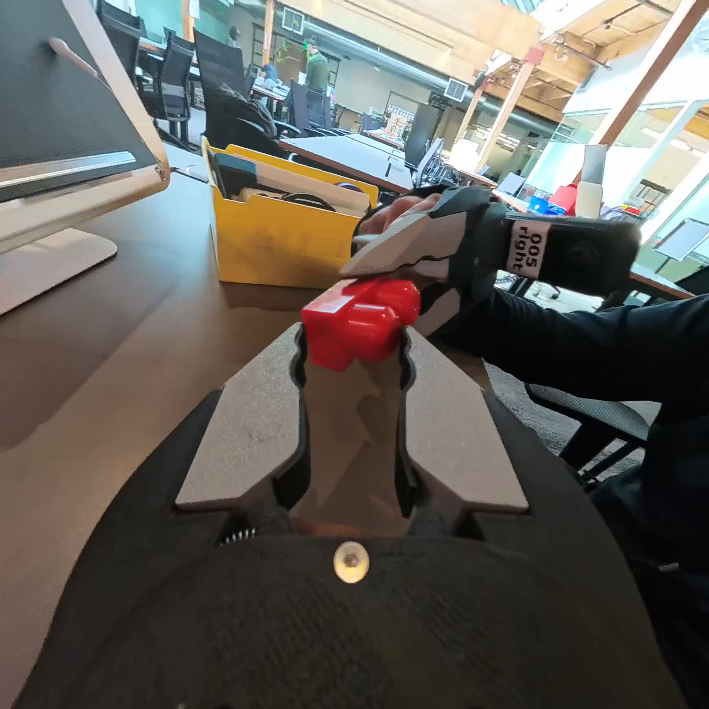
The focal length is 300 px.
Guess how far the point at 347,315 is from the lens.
Approximately 5.2 inches
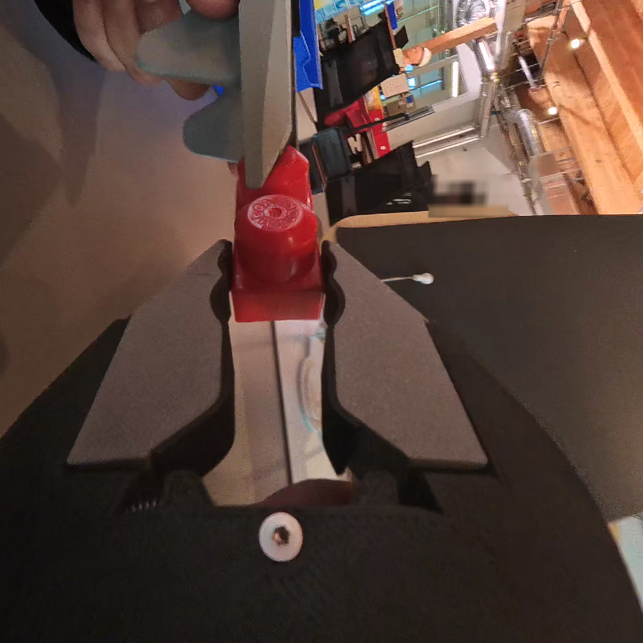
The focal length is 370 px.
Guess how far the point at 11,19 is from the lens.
Approximately 5.8 inches
